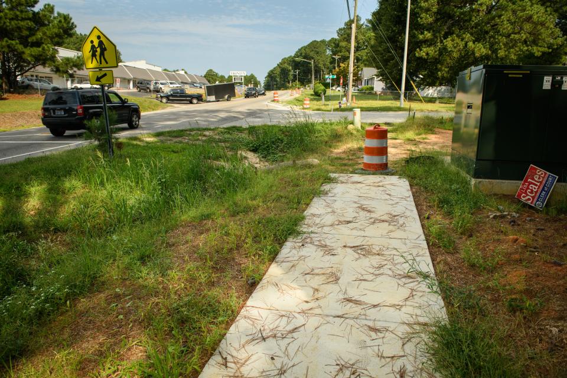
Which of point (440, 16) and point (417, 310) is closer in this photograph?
point (417, 310)

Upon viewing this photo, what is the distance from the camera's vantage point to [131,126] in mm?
17281

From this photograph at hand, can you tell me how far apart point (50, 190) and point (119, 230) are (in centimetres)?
247

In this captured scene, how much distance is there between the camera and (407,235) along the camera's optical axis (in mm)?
4824

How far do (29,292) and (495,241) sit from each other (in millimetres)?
5036

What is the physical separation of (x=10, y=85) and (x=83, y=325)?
41.2 metres

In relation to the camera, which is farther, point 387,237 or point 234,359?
point 387,237

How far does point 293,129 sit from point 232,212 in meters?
7.74

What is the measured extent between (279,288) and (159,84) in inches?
2450

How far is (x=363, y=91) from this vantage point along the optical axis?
7500 centimetres

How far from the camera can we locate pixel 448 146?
12.0 meters

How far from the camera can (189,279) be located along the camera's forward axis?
12.5ft

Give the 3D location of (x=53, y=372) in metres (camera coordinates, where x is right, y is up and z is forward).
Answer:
(-1.54, -1.23, 2.59)

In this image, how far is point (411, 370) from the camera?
2.53 m

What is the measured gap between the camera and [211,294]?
3.49 meters

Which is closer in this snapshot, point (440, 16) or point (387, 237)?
point (387, 237)

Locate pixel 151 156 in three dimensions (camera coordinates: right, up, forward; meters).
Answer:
(-2.96, 0.73, 8.68)

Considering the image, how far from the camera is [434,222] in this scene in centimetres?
525

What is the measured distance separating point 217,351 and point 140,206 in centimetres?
357

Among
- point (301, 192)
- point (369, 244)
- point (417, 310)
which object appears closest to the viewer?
point (417, 310)

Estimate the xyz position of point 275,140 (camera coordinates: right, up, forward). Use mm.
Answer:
(-244, 1475, 11875)

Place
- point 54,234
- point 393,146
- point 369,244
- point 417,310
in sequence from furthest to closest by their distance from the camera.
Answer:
point 393,146
point 54,234
point 369,244
point 417,310

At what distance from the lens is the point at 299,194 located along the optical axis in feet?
21.4
